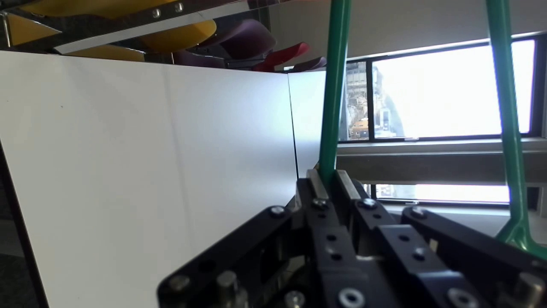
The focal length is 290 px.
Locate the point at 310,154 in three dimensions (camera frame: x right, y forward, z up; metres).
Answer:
(0.315, 2.233, -0.004)

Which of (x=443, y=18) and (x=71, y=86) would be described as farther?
(x=443, y=18)

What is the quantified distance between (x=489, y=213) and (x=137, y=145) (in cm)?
367.5

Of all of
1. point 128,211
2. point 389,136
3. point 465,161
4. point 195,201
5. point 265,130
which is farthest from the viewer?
point 389,136

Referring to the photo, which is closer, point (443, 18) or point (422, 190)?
point (443, 18)

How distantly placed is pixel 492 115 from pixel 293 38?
233.7 centimetres

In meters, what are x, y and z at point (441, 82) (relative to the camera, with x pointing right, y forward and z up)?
(1.890, 3.211, 0.778)

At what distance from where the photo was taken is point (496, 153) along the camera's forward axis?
2829 millimetres

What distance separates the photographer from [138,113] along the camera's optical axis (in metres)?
0.698

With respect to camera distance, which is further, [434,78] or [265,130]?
[434,78]

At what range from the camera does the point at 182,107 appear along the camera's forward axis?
0.850 metres

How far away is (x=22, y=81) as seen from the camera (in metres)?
0.476

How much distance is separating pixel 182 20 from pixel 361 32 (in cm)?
329.7

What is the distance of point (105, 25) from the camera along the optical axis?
46.4cm

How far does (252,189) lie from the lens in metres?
1.275

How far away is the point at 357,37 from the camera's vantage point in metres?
3.303

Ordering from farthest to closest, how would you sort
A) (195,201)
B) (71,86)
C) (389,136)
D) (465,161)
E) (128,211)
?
(389,136), (465,161), (195,201), (128,211), (71,86)

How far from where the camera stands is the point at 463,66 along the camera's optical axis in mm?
3094

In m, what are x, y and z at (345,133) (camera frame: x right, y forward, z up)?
(0.981, 3.736, 0.255)

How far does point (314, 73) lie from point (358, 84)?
4.474 feet

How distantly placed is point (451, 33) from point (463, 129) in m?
1.030

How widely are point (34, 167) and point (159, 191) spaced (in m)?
0.301

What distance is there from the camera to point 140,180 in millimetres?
699
